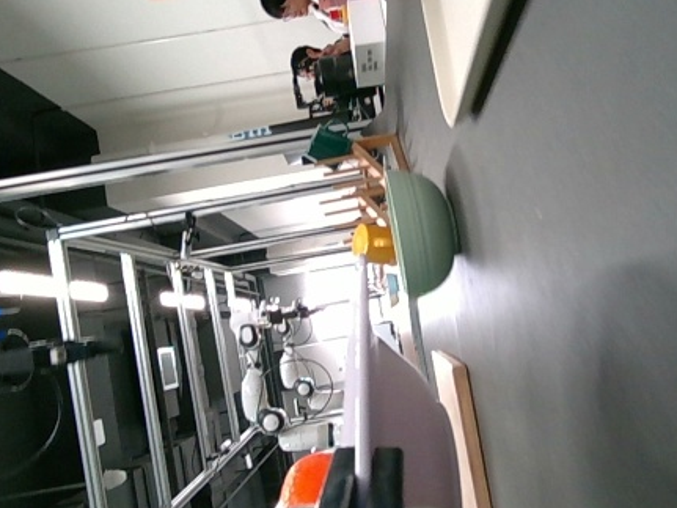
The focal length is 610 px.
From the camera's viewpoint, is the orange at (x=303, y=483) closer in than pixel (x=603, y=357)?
Yes

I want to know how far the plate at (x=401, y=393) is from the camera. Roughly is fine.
7 in

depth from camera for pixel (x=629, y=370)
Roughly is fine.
8 in

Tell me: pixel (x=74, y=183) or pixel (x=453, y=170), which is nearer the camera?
Pixel (x=453, y=170)

